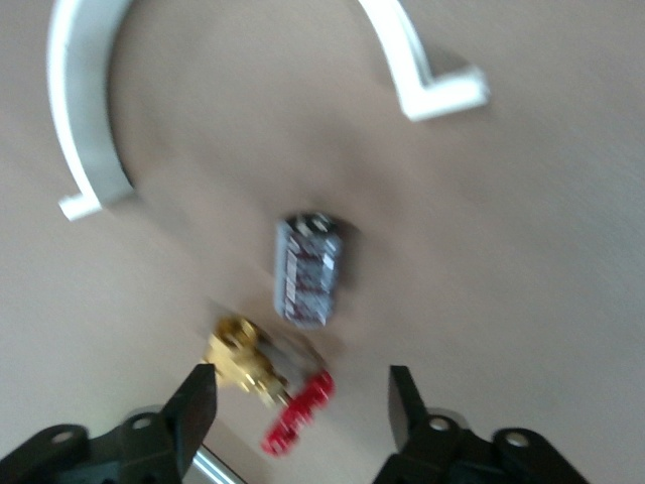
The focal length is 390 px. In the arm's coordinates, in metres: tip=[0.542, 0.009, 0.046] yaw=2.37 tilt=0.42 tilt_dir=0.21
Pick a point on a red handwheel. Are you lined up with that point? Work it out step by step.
Red handwheel: at (299, 410)
Where the gripper would land: (329, 321)
Gap right in the image ~ -0.007 m
Gap up in the image ~ -0.030 m
Image right, in the arm's axes = (cos(yaw), sin(yaw)) = (cos(2.37), sin(2.37)) = (-0.717, 0.697)
Image up, in the arm's axes = (-sin(yaw), cos(yaw)) = (-0.697, -0.717)
Move = gap right * image right + gap up * image up = -0.007 * (-0.717, 0.697) + (-0.030) * (-0.697, -0.717) = (0.026, 0.017) m
Target = tip + move = (0.542, 0.009) + (0.026, 0.017) = (0.568, 0.026) m
Distance to move = sqrt(0.026**2 + 0.017**2) = 0.031 m
Lined up (within 0.02 m)? 0.031 >= 0.02, so no
